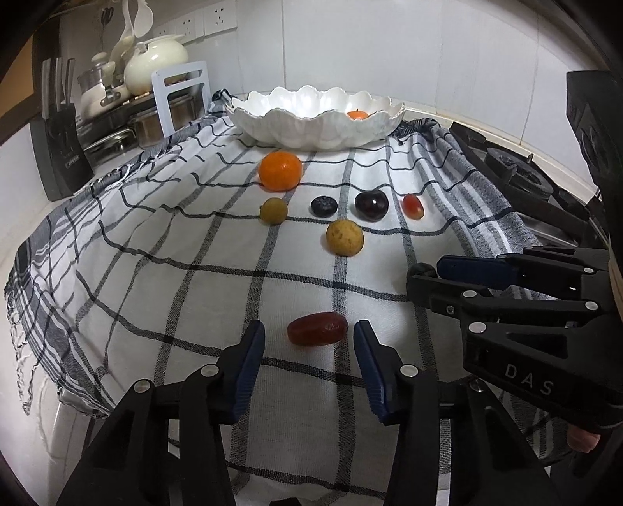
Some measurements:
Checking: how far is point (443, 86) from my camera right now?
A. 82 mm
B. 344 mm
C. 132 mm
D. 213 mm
B
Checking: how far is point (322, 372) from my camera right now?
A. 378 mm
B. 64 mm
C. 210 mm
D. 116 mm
D
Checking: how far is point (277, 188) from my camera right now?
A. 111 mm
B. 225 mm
B
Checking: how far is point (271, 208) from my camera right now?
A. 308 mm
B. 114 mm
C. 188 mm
C
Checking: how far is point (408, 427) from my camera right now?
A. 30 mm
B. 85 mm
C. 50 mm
C
